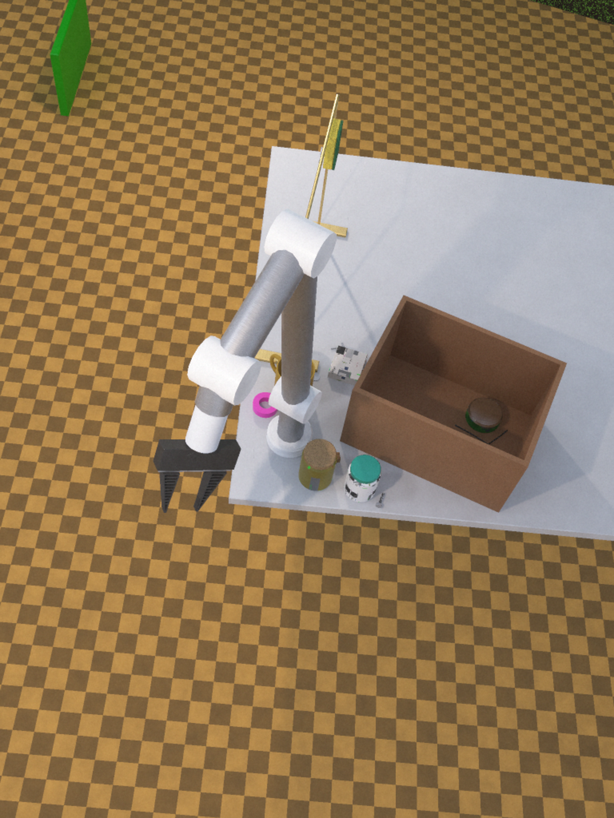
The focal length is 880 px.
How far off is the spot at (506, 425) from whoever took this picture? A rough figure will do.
2.1 m

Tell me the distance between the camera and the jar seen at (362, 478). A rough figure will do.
1.9 m

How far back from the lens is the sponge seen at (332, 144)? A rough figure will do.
2.0 m

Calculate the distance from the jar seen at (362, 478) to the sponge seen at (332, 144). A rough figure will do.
0.8 m

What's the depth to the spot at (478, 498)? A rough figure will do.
2.0 m

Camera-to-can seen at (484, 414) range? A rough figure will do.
2.1 m

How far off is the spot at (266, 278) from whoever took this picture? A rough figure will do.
1.4 m

